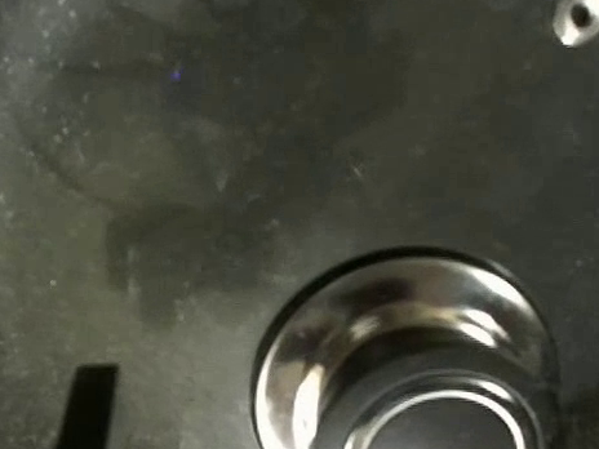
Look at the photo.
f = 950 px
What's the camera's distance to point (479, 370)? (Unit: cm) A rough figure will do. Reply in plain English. The depth of point (479, 370) is 16 centimetres.
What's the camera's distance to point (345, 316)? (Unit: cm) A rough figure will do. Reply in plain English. The depth of point (345, 316) is 18 centimetres.
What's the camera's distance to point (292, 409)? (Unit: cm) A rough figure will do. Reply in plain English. The depth of point (292, 409) is 18 centimetres.
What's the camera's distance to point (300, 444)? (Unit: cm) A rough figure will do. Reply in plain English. The depth of point (300, 444) is 18 centimetres.
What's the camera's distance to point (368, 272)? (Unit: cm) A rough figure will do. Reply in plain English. The depth of point (368, 272) is 19 centimetres.
